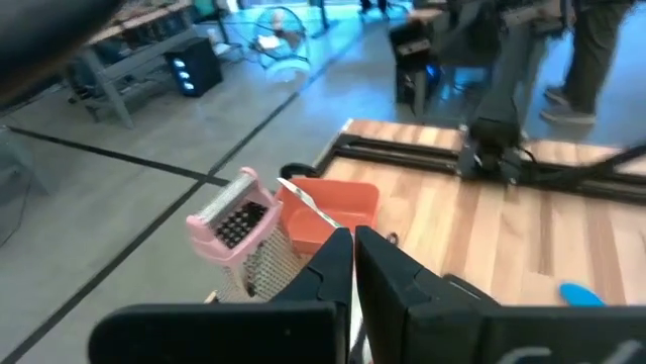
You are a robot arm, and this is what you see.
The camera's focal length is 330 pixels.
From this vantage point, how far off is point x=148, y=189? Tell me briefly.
238 centimetres, roughly.
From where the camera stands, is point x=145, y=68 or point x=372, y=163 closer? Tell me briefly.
Point x=372, y=163, it seems.
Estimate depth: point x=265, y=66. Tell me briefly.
Roughly 393 centimetres from the viewpoint.
